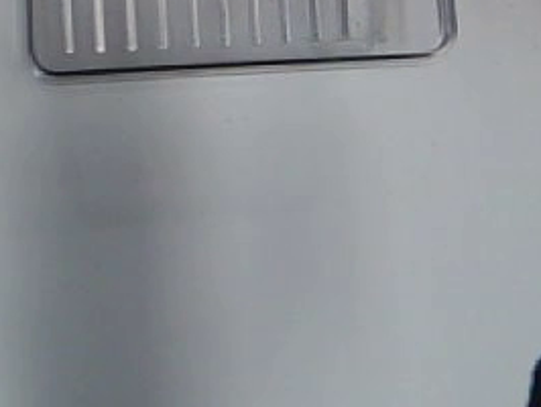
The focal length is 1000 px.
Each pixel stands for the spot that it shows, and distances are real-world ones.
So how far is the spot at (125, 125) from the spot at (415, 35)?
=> ~111 mm
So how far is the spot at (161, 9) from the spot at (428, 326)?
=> ~145 mm
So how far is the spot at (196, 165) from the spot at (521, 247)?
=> ~122 mm
